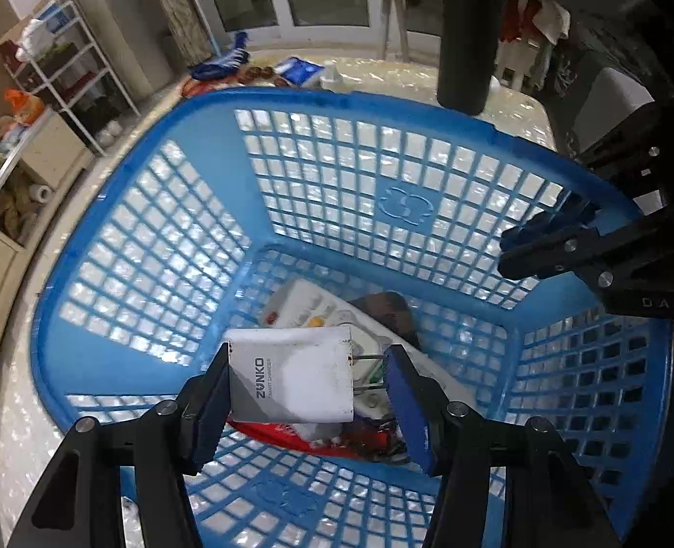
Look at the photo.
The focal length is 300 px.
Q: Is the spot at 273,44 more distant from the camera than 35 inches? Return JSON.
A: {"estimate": true}
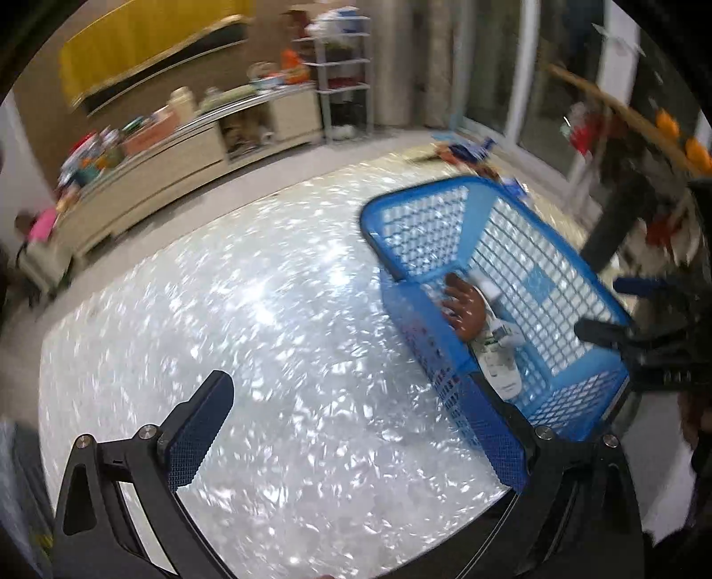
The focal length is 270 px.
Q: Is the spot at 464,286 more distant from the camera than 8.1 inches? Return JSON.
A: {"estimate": true}
